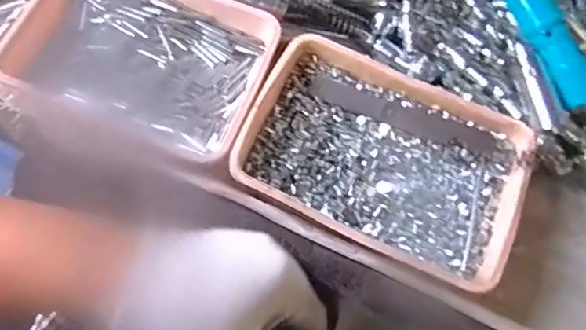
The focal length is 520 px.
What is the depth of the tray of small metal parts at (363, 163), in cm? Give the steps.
Edges: (255, 105), (520, 219)
Actual size ≈ 21.9 cm
Apparent size = √((520 − 255)² + (219 − 105)²) = 288 px
Distance from the camera = focal length × actual size ÷ apparent size = 520 × 21.9 ÷ 288 = 39.5 cm
